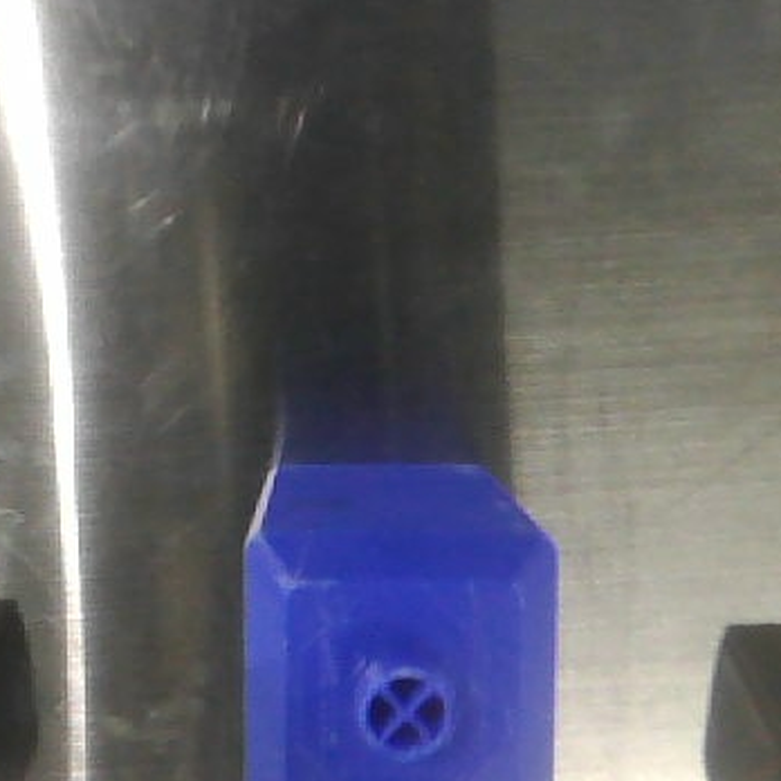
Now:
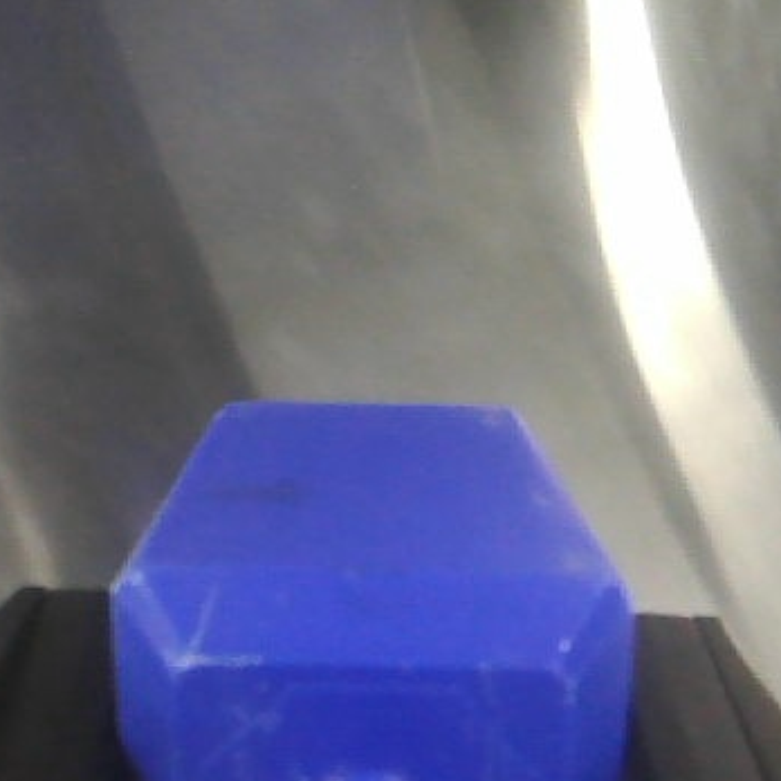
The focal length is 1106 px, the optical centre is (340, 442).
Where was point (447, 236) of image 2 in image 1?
[761, 200]
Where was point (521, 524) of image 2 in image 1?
moved
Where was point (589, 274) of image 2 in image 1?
out of view
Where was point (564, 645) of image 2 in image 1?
moved
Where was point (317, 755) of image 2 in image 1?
moved
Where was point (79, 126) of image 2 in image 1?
out of view
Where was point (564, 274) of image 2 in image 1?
out of view
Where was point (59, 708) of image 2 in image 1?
on the gripper
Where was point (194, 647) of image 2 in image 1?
moved
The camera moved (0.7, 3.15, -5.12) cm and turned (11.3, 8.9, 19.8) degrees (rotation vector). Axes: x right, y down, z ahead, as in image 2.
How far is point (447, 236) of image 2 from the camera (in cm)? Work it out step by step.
Same point in image 1: (761, 200)
Lens distortion: small
Corrected for the turn = (761, 200) rotated by (-11.3, -8.9, -19.8) degrees = (505, 333)
Shift in y = 333 − 236 = 97 px
Pixels from centre = 333 − 442 = -109 px
Depth = (focal length × move down − pixels from centre × move ahead) / shift = (1106 × 3.15 − (-109) × (-5.12)) / 97 = (3483.9 − 558.08) / 97 = 2925.82 / 97 = 30.2 cm
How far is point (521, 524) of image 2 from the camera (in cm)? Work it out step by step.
Same point in image 1: it moved, so can't triangulate
Depth ≈ 9.7 cm
